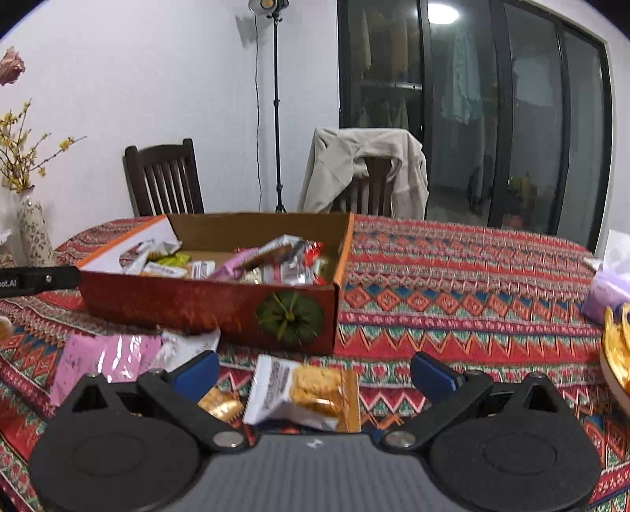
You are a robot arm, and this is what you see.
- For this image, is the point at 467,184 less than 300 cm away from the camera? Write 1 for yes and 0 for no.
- 1
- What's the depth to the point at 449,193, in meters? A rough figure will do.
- 2.04 m
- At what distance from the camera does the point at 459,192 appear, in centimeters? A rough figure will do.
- 201 cm
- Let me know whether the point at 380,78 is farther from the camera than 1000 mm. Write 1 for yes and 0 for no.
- 1
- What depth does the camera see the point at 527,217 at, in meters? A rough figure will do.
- 1.79 m
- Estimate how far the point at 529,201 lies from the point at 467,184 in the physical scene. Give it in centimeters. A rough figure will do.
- 53 cm
